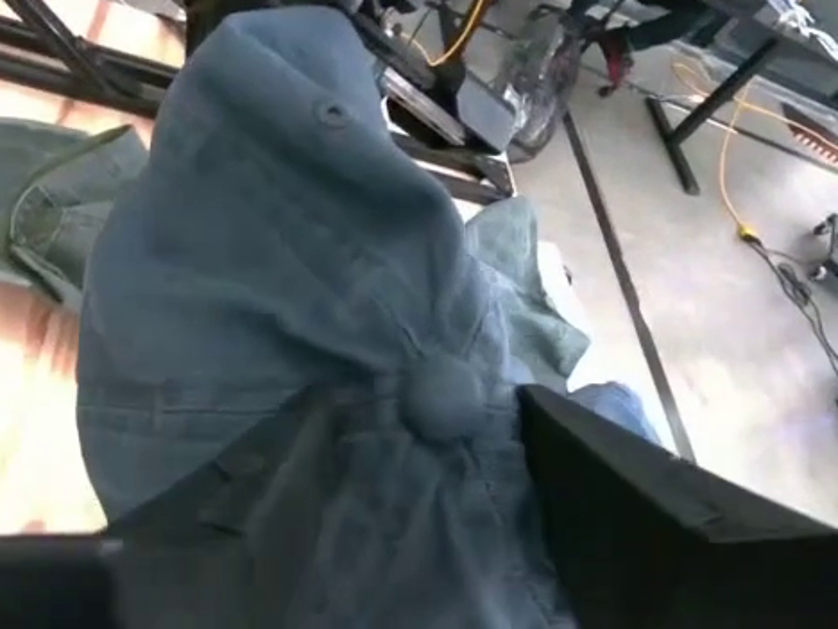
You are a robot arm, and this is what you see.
Input: Using pixel coordinates with the origin at the top-left corner, does the top button at <443, 395> have a smaller x value than the hat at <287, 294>?
Output: No.
Input: Of the two ends of the x-interval covering the top button at <443, 395> and the hat, which, left or right, is set by the hat?
Output: Left.
Input: For a loop over y counting up from 0 in top-left-origin pixel coordinates, which is reached first, the top button at <443, 395> or the hat?
Output: The hat.
Input: If a gradient fades the image to black at its bottom edge, which of the top button at <443, 395> or the hat would be dimmed more?
Output: The top button.
